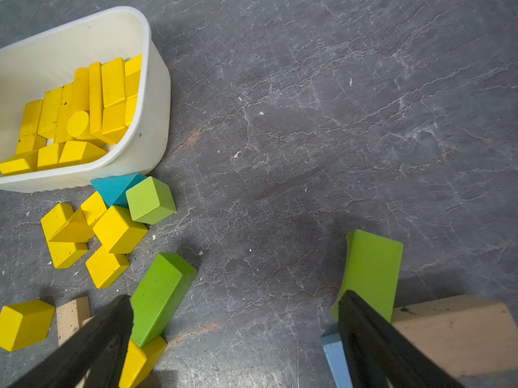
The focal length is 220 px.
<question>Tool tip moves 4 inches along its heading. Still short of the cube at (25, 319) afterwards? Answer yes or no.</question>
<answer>No</answer>
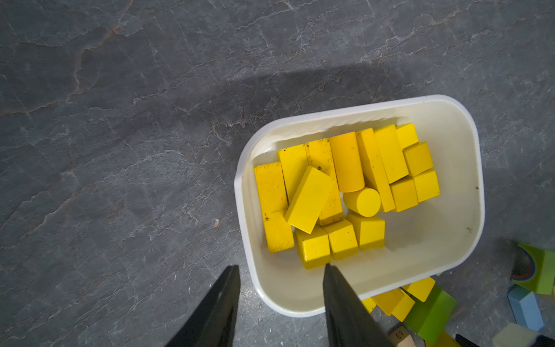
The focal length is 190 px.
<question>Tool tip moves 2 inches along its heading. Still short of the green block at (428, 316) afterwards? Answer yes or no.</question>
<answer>Yes</answer>
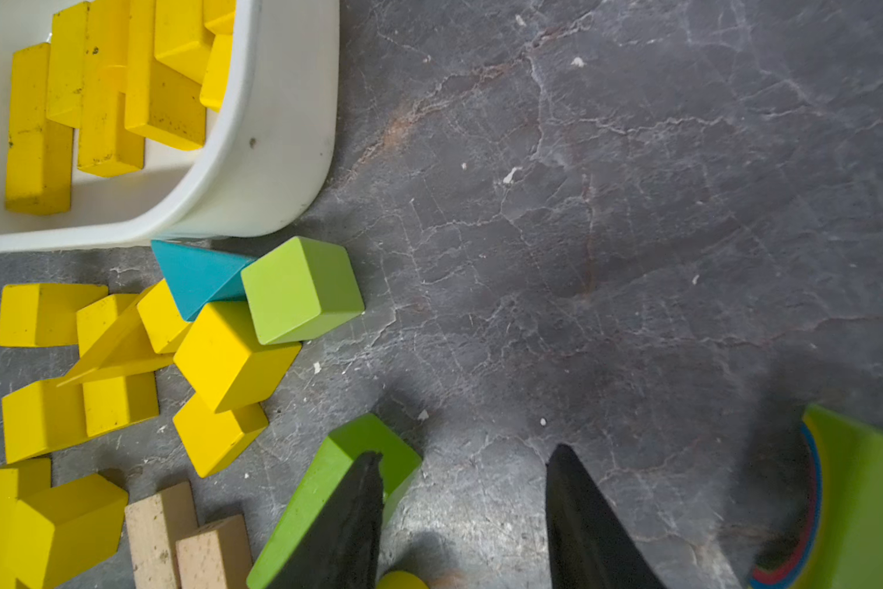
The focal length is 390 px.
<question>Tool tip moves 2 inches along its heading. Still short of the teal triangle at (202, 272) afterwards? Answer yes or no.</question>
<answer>Yes</answer>
